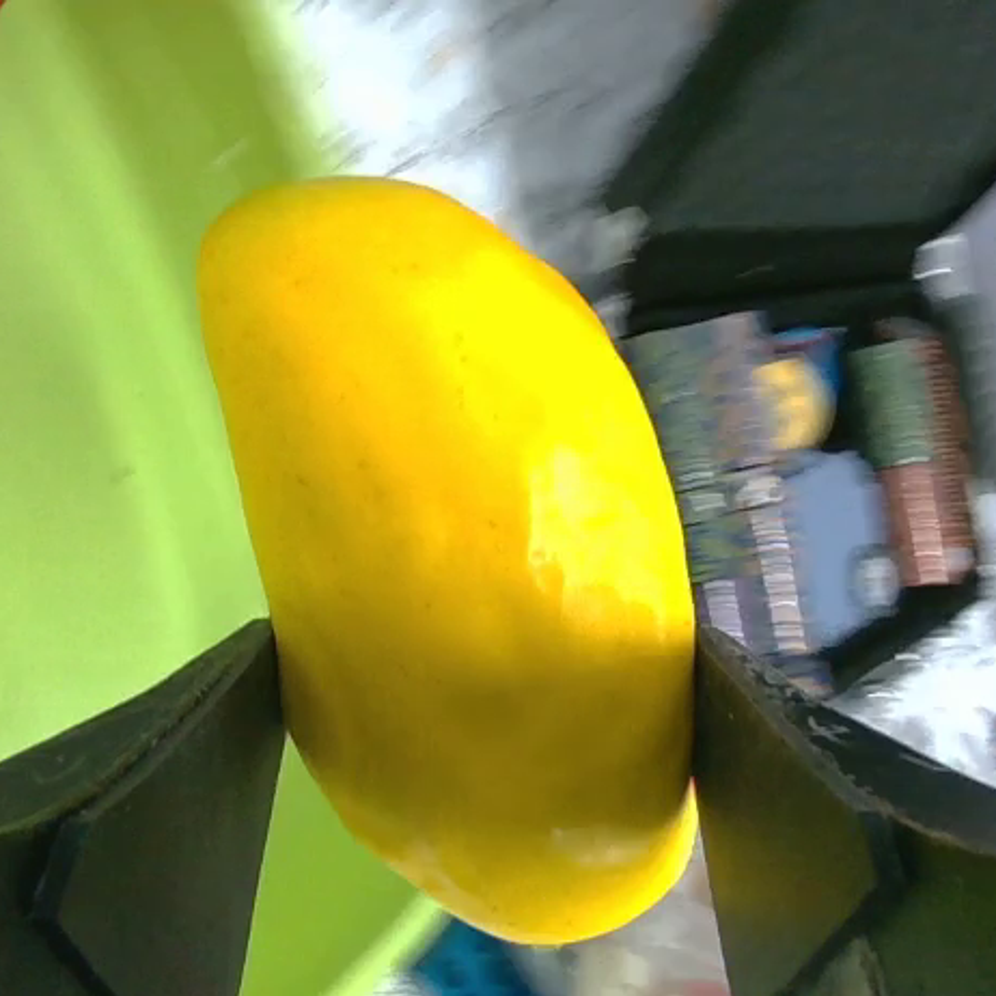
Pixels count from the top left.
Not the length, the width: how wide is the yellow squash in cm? 5.7 cm
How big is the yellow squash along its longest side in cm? 11.3 cm
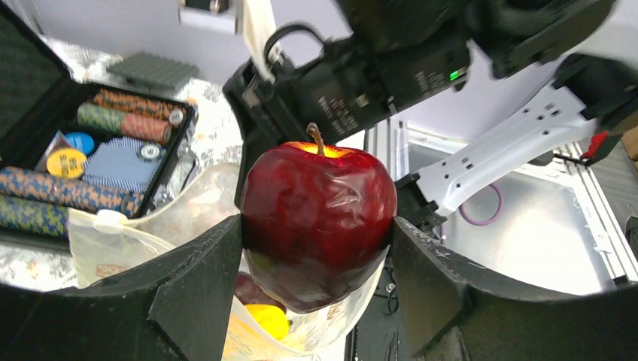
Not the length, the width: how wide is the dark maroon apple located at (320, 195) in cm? 6.8 cm
